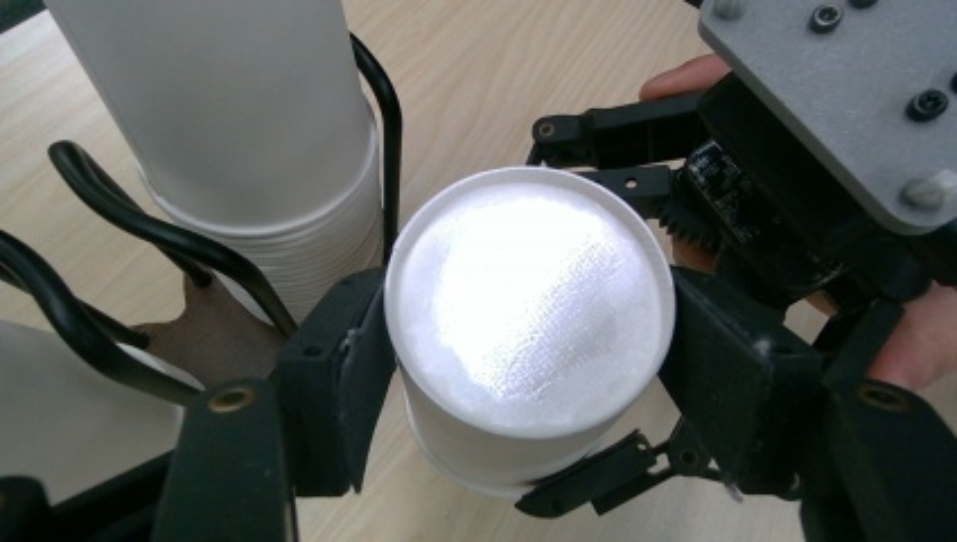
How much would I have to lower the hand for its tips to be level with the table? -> Around 14.5cm.
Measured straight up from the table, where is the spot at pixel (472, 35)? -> Around 0.0cm.
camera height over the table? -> Around 24.9cm.
